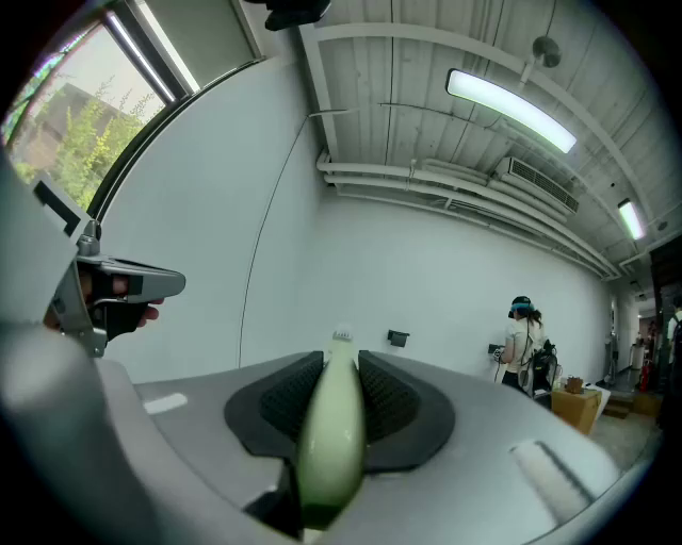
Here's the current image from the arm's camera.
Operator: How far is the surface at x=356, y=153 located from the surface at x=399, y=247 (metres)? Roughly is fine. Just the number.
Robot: 1.2
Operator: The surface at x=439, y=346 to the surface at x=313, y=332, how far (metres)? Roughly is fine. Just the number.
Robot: 1.2
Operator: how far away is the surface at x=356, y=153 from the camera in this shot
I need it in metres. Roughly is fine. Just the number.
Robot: 1.7
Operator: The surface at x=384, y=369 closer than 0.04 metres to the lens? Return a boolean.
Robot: False
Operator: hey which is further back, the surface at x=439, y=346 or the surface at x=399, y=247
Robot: surface at x=399, y=247
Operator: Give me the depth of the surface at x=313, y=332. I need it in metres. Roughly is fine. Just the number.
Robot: 1.5
